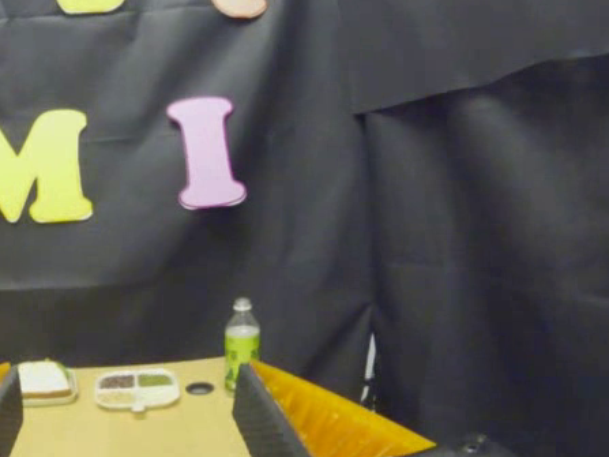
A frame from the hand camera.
The 3D distance between the sandwich plate at 47,379 and the surface at 98,366 comes to 28 cm.
Of the green bottle at 241,338 and the surface at 442,74, the shallower in depth is the green bottle at 241,338.
The divided snack tray at 138,386 is at a depth of 74 cm.
Of the two, the surface at 147,250 and the sandwich plate at 47,379, the farther is the surface at 147,250.
As for the surface at 75,19 and the surface at 289,92, the farther away is the surface at 289,92.
The distance of the green bottle at 241,338 from the divided snack tray at 138,386 is about 23 cm.
Measured from the camera, the surface at 112,37 is 93 cm away.
The depth of the surface at 96,161 is 94 cm.
